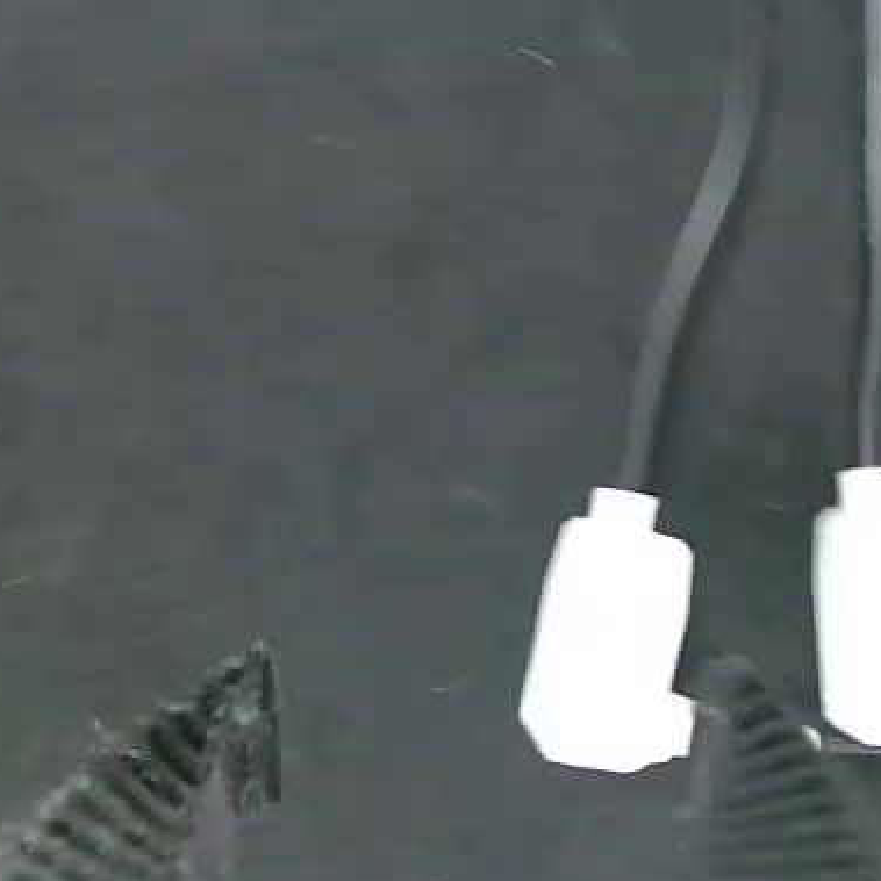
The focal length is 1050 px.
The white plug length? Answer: ~0.060 metres
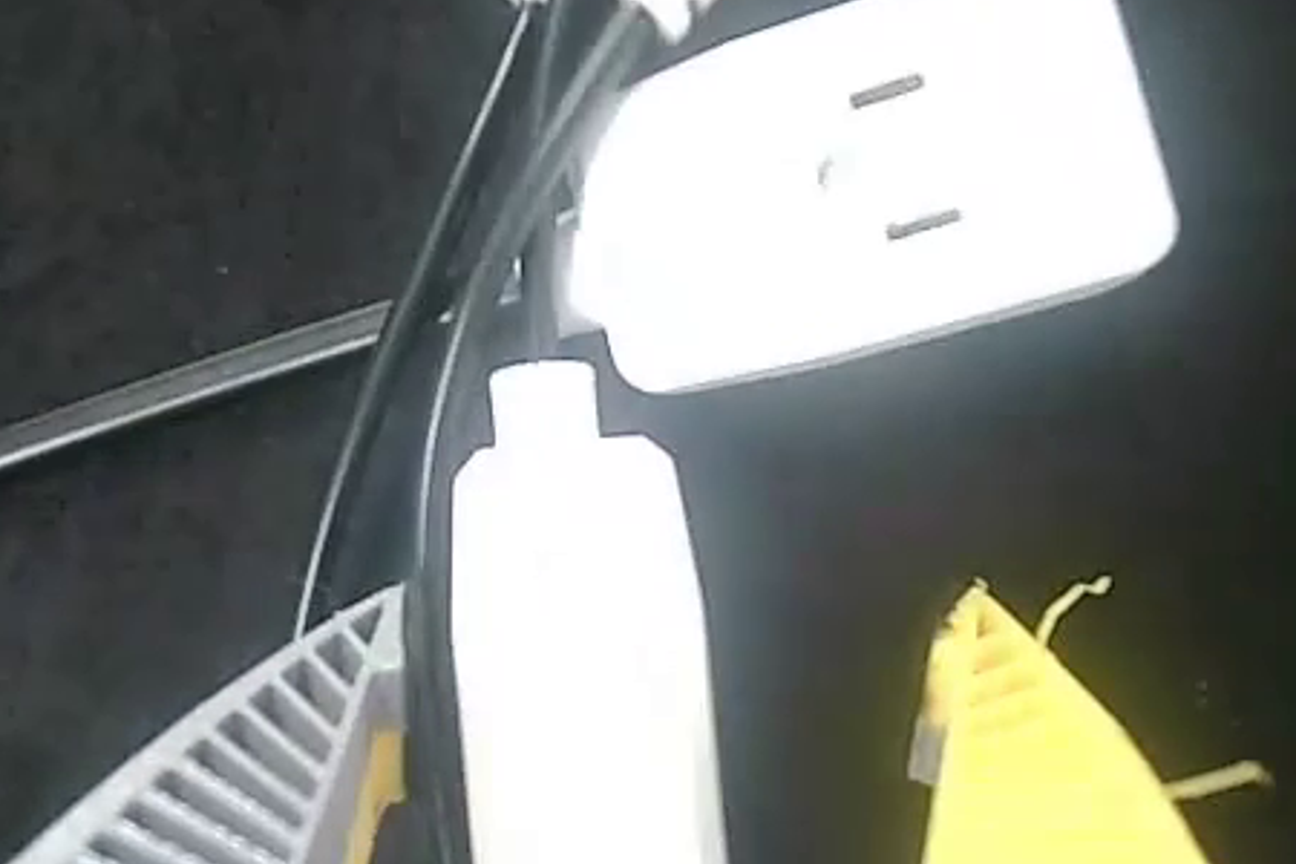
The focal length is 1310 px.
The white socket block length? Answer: ~0.050 metres
